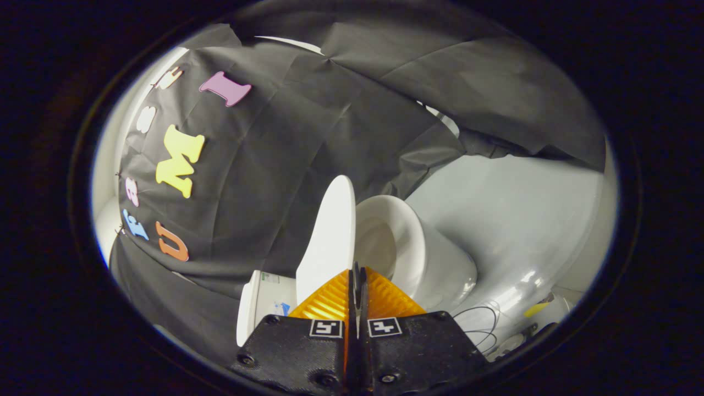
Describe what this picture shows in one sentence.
A fisheye view shows a gripper with ridged orange fingers in front of a white rounded upright piece and an open white bowl-like object, with colourful letters on black cloth behind.
How far away from the viewer does the spot at pixel (259, 304) sit, in millimeters? Just the number.
389
Estimate how far from the lens the point at (304, 93) is. Report lengths in millimeters. Just the number.
712
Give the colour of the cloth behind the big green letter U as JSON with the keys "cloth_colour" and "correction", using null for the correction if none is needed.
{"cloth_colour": "black", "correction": "The big letter U is orange, not green."}
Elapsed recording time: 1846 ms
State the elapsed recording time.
1846 ms
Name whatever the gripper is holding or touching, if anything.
Unclear; possibly a flat white piece
